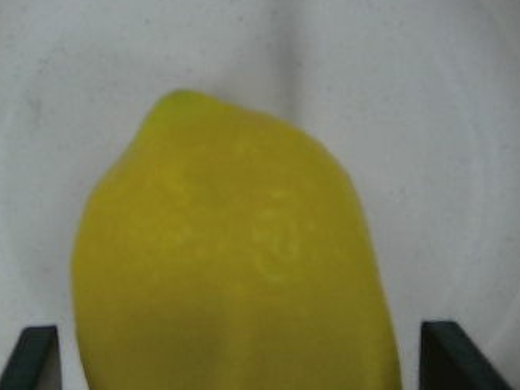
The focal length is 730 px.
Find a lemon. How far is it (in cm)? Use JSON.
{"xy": [234, 328], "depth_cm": 11.7}
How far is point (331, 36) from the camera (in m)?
0.166
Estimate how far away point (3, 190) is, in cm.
17.5
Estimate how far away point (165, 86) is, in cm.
16.9
